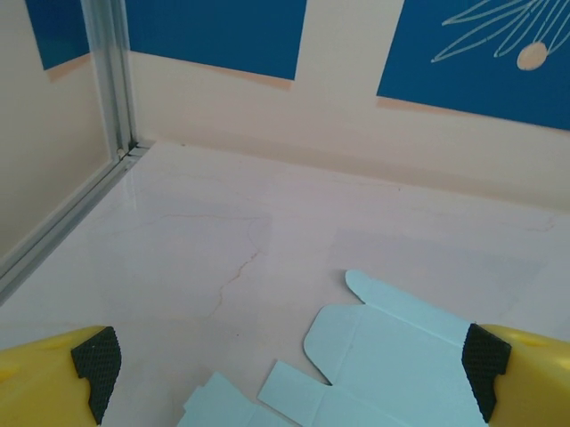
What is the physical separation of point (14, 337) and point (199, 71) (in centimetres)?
40.6

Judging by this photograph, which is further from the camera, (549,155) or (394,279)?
(549,155)

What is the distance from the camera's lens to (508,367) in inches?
3.03

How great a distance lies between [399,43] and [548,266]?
358 millimetres

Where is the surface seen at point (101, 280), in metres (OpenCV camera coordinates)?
(-0.179, 0.066, 0.338)

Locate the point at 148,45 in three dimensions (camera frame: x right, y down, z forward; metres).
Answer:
(-0.201, -0.246, 0.510)

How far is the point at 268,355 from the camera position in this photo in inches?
11.87

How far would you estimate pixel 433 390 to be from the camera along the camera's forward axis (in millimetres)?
296

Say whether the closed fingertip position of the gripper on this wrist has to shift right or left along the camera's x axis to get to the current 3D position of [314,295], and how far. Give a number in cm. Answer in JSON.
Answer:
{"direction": "right", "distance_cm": 2.9}

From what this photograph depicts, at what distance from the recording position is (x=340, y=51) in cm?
48.8

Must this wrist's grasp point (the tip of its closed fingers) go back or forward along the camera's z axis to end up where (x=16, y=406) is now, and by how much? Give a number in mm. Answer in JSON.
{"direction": "back", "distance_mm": 32}

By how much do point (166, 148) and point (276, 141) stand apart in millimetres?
177

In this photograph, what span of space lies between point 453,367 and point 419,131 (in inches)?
14.00

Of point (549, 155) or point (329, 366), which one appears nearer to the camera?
point (329, 366)

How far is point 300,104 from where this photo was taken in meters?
0.537

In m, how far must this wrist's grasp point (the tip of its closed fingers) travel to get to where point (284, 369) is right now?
0.221

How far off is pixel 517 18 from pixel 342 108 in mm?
246

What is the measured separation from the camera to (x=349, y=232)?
0.453 metres

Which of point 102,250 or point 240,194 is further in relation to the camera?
point 240,194

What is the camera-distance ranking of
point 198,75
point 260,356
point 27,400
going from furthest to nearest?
point 198,75 > point 260,356 > point 27,400

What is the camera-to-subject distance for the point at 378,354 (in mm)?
316

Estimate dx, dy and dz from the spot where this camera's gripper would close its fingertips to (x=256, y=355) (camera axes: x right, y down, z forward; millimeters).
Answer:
(-27, 88, 206)

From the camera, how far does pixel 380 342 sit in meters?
0.327

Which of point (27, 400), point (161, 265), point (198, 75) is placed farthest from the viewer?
point (198, 75)

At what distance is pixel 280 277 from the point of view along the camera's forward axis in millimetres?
374

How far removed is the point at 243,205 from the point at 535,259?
0.398 meters

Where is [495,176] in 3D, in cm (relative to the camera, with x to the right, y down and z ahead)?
(34.6, -6.0, 57.2)
